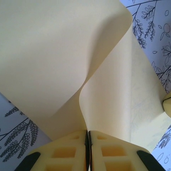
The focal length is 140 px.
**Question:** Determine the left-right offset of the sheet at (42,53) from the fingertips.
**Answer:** Left: 2.8 centimeters.

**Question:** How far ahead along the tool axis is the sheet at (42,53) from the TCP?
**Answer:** 1.3 centimeters.

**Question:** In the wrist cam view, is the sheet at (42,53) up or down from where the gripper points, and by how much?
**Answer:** Up: 5.3 centimeters.

